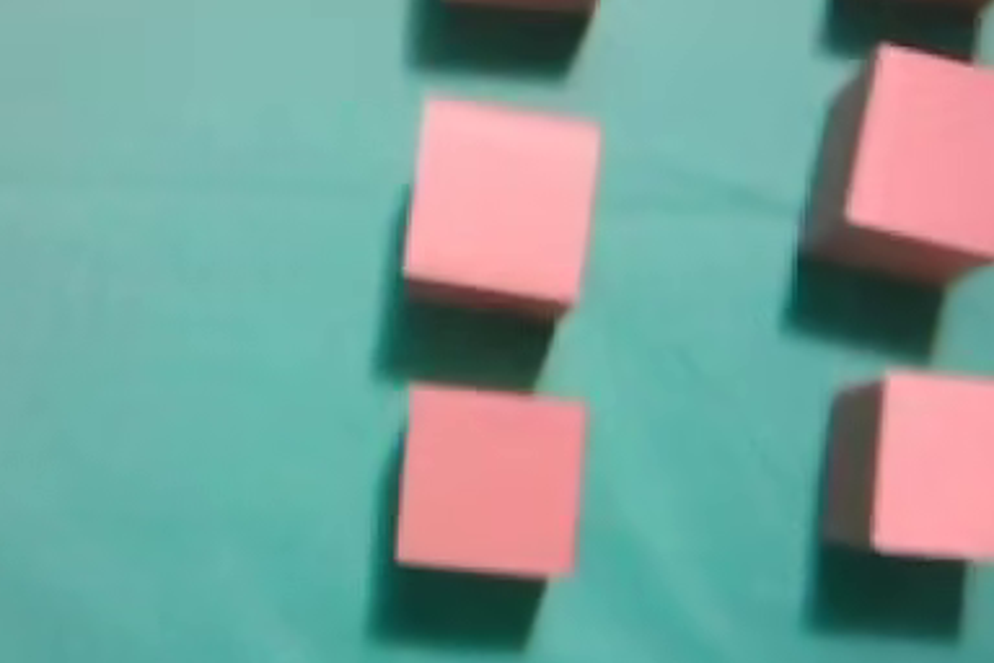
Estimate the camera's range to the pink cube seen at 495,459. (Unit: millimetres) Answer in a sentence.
Looking through the camera, the pink cube seen at 495,459 is about 218 mm away.

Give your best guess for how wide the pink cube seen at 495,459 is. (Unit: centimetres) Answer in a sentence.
The width of the pink cube seen at 495,459 is 3.0 cm.

